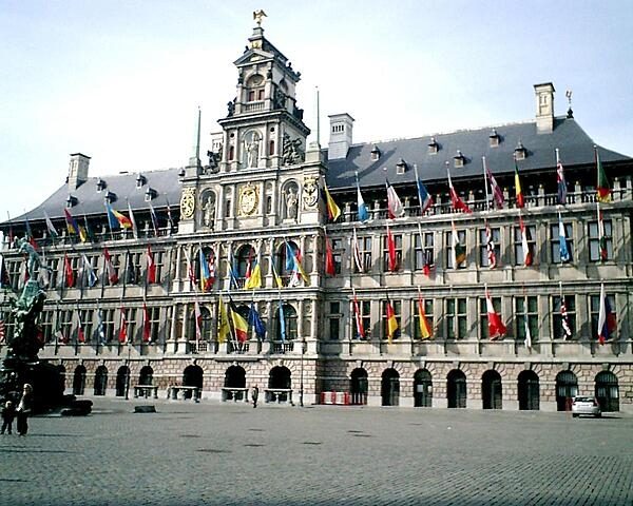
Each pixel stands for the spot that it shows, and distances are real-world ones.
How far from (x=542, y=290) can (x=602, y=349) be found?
5506mm

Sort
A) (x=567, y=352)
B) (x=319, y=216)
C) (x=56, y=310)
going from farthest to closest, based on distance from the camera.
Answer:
(x=56, y=310), (x=319, y=216), (x=567, y=352)

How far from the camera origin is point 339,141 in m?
63.7

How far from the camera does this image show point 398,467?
16891mm

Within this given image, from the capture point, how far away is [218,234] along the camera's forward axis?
60.8m

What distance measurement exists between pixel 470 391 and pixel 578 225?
45.6 feet

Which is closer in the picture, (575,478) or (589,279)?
(575,478)

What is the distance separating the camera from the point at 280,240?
58.8 meters

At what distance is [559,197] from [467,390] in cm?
1488

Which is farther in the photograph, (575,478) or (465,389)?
(465,389)

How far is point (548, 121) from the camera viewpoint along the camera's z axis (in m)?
55.2

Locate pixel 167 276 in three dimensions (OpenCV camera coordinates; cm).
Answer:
(-1340, 213, 6425)

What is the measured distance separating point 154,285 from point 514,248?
105 ft

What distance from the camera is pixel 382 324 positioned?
54.8 metres

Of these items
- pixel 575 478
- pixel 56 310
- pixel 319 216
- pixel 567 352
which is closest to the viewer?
pixel 575 478

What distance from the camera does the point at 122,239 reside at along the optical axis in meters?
67.0

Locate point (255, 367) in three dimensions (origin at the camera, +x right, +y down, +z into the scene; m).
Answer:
(-4.83, 9.12, 57.03)

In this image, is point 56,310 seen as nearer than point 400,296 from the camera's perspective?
No

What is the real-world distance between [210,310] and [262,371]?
23.7 feet

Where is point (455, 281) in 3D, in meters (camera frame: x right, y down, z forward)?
(10.22, 2.14, 52.72)

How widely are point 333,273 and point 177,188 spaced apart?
804 inches

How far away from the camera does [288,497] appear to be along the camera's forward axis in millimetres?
12938

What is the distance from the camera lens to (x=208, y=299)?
6000cm
